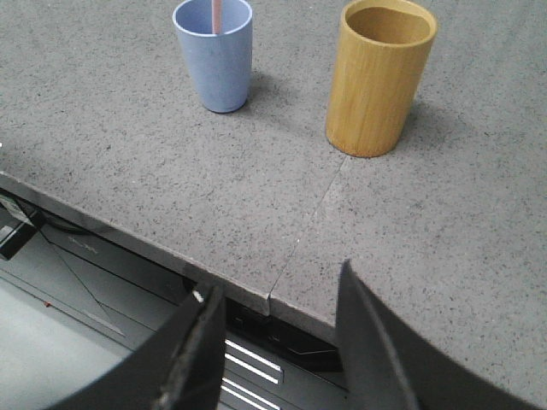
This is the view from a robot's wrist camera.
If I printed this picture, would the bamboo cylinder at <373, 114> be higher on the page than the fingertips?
yep

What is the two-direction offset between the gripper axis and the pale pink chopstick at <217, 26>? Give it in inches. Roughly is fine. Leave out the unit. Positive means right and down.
-2, -3

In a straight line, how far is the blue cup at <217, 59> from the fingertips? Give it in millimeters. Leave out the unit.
345

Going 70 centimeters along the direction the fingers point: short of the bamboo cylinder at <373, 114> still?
nope

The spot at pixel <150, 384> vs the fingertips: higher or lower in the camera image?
lower

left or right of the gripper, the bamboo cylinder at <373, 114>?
right

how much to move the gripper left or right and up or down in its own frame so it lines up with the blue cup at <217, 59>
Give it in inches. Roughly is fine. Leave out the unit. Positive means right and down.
-2, -2

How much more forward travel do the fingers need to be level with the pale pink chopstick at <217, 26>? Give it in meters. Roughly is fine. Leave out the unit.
0.33

